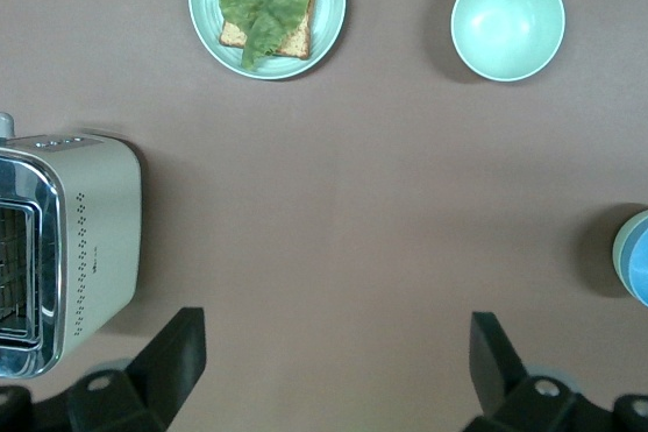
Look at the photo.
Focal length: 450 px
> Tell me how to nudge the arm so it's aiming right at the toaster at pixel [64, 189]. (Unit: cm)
30.0 centimeters left, 1.2 centimeters up.
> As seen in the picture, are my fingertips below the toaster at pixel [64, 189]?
Yes.
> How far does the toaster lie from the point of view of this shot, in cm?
45.8 centimeters.
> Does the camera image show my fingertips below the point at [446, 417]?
No.
